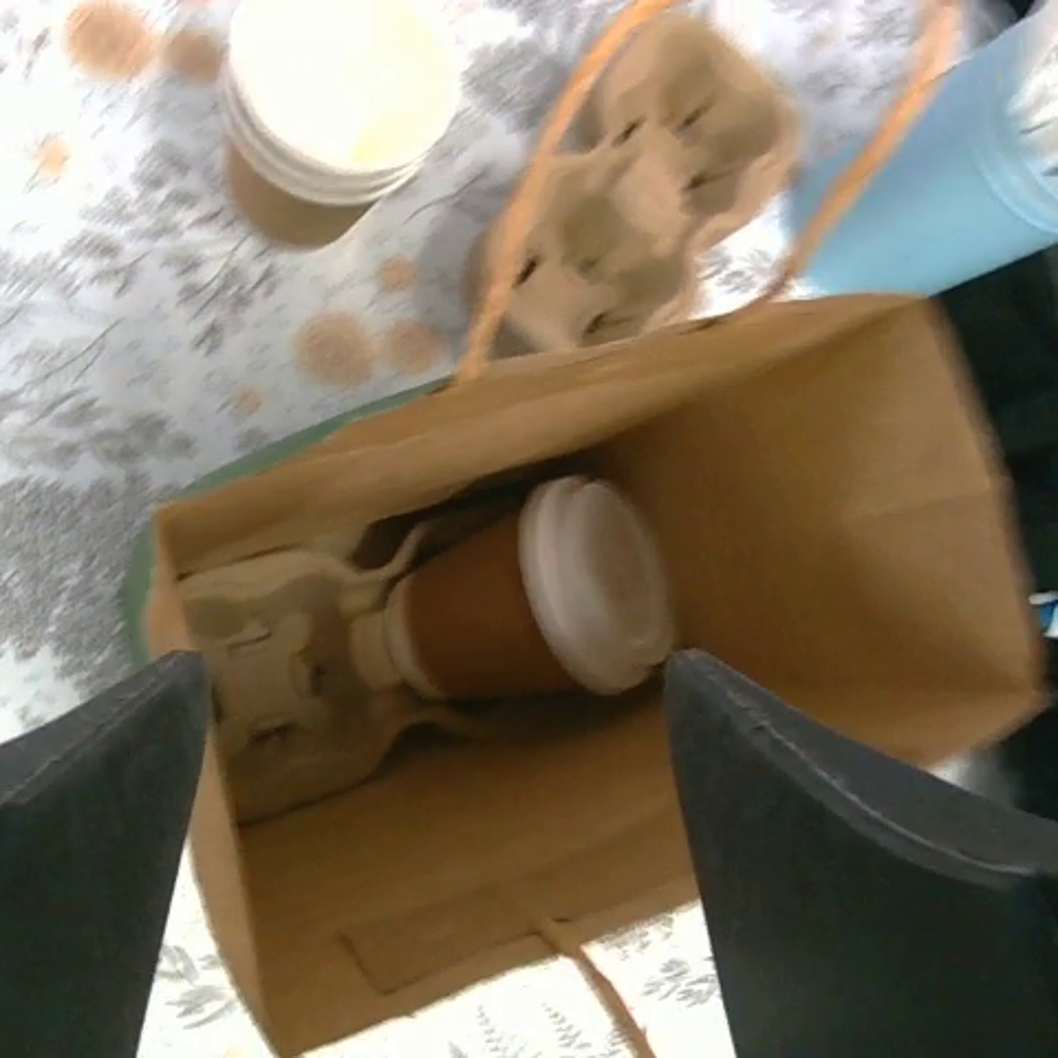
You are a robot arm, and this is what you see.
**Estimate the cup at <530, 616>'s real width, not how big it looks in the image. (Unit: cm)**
~7 cm

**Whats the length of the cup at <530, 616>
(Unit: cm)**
~12 cm

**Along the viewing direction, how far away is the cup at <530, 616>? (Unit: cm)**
~36 cm

